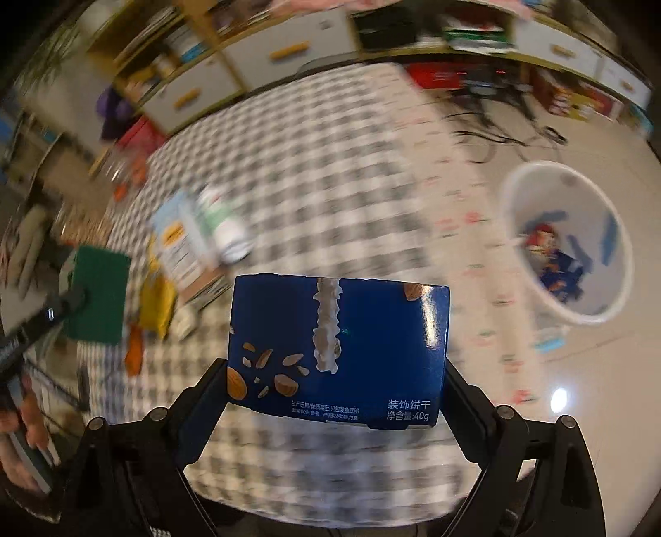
[request] Please tell me the depth of pixel 230,417 as seen from the camera. (in cm) Return JSON.
[reply] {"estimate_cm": 19.1}
[request] Please report the distance between the lens and pixel 318,215. (in cm) Return JSON.
[reply] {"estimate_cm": 22.7}
[request] Pixel 272,91 is further than pixel 393,474 by how much? (in cm) Return JSON.
[reply] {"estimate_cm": 19.9}
[request] Does pixel 192,143 or pixel 270,462 sit farther from the camera? Return JSON.
[reply] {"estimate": "pixel 192,143"}
